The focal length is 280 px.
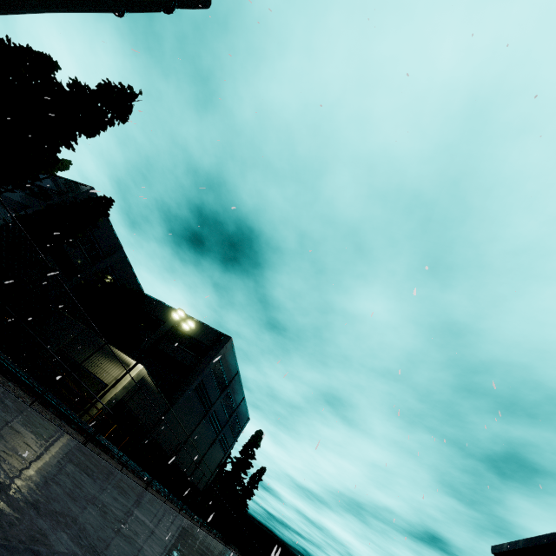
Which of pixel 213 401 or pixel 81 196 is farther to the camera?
pixel 213 401

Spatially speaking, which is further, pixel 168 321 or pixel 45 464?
pixel 168 321

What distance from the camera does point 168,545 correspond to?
4.31 metres

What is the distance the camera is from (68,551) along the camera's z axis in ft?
5.45

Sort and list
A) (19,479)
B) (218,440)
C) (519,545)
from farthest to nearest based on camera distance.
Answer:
(218,440) → (519,545) → (19,479)

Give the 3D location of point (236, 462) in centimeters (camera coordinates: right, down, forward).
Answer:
(-894, 4001, 6025)

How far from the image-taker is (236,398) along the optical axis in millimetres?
42688

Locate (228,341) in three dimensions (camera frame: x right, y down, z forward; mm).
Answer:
(-6093, 7788, 33906)

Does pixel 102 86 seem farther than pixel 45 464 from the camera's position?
Yes

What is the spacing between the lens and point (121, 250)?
3522 centimetres

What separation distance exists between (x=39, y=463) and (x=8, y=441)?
39 centimetres

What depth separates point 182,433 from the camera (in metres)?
31.9

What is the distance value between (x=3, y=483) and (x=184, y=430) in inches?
1385

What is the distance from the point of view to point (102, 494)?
3.85m

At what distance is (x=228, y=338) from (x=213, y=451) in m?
20.1

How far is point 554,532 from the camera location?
25.0 metres

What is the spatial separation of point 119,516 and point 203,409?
34668 mm

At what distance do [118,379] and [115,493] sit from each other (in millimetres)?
18253

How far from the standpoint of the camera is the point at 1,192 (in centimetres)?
2142

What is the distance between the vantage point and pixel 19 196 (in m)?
29.1

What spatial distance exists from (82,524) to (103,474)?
4.36 meters

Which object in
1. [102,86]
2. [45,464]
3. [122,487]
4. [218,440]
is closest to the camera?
[45,464]

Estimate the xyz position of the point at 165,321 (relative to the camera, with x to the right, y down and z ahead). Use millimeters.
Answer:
(-14910, 5699, 36844)
